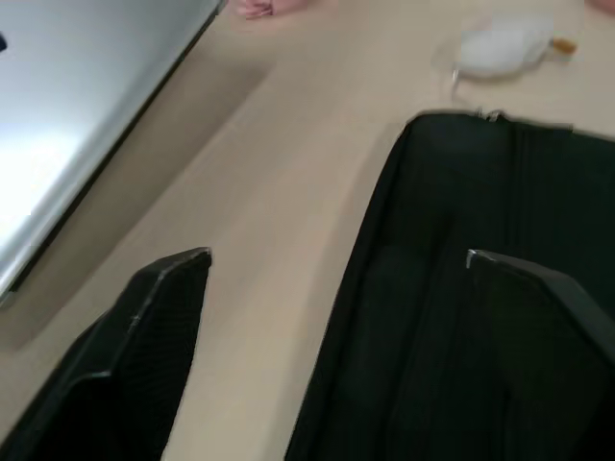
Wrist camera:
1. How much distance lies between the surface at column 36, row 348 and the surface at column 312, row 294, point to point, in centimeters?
Around 16.1 cm, point to point.
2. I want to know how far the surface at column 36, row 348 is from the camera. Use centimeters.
Somewhere near 21.3 cm.
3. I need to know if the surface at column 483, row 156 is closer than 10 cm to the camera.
No.
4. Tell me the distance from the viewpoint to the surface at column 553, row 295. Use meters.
Estimated at 0.069 m.
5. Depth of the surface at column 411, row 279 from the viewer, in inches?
8.5 in from the camera.
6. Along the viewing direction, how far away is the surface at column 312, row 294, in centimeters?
Looks like 22.2 cm.
